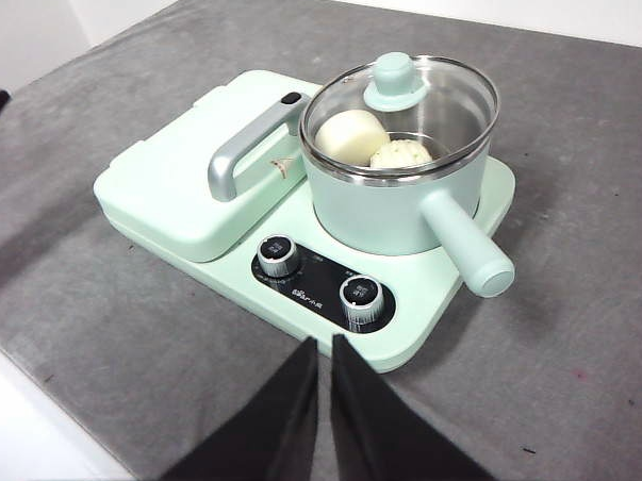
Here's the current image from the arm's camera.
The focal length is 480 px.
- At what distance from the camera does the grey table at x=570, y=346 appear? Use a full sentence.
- The camera is separated from the grey table at x=570, y=346 by 38.9 centimetres.
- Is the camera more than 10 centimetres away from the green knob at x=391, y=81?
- yep
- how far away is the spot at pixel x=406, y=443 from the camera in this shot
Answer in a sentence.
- The distance from the camera to the spot at pixel x=406, y=443 comes out to 7.5 centimetres.
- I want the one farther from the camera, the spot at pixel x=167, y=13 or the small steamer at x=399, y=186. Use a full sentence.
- Of the spot at pixel x=167, y=13 and the small steamer at x=399, y=186, the more distant from the viewpoint is the spot at pixel x=167, y=13.
